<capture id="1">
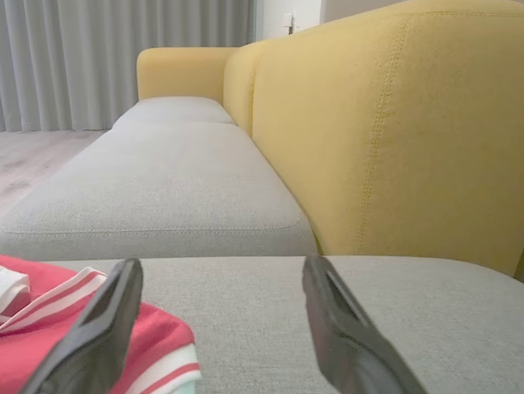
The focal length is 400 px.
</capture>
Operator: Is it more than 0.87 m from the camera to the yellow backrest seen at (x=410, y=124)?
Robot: no
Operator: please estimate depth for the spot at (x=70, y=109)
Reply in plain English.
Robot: 3.53 m, roughly.
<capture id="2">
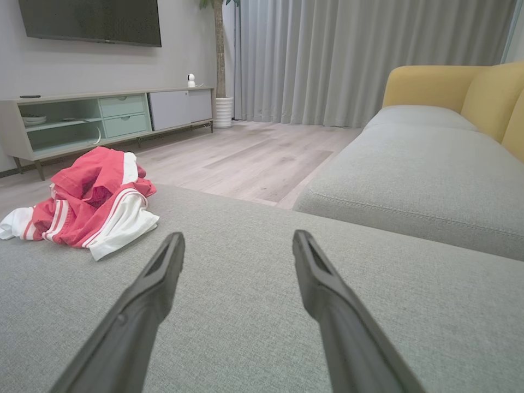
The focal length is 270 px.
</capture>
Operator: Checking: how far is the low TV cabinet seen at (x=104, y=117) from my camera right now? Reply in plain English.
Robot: The depth is 1.97 m.
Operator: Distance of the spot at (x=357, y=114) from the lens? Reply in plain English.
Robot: About 3.54 m from the camera.
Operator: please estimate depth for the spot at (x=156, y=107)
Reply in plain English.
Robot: Estimated at 2.38 m.
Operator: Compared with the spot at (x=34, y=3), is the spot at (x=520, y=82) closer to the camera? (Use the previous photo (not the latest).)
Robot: yes
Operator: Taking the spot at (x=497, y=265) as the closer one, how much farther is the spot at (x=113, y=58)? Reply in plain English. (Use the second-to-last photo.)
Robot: Estimated 2.80 m.
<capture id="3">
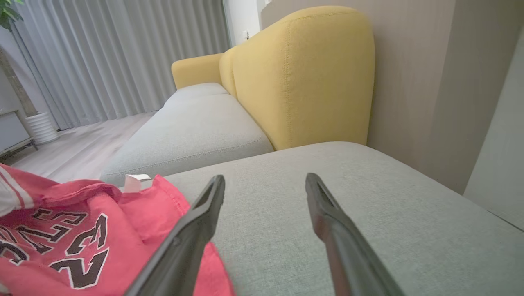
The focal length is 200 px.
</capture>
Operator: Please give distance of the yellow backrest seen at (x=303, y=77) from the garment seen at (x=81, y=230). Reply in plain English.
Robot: About 0.55 m.
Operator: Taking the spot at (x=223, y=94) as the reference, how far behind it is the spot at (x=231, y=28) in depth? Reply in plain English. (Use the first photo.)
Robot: 0.91 m, approximately.
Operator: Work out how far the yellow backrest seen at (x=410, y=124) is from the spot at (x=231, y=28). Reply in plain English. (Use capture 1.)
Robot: It's about 3.34 m.
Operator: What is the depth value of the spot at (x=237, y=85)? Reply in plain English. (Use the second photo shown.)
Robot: Around 4.11 m.
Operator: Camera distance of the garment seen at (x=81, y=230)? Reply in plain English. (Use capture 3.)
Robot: 0.26 m or so.
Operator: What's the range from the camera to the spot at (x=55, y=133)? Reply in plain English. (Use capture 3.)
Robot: I'd say 2.63 m.
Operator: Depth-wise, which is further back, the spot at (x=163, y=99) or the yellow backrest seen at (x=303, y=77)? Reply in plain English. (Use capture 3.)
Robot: I think the spot at (x=163, y=99).
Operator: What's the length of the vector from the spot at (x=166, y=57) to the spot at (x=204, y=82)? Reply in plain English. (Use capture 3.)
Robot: My estimate is 1.12 m.
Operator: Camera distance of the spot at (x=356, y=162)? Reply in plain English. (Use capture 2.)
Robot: Around 0.76 m.
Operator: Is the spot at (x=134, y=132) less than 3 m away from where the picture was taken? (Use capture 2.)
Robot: yes
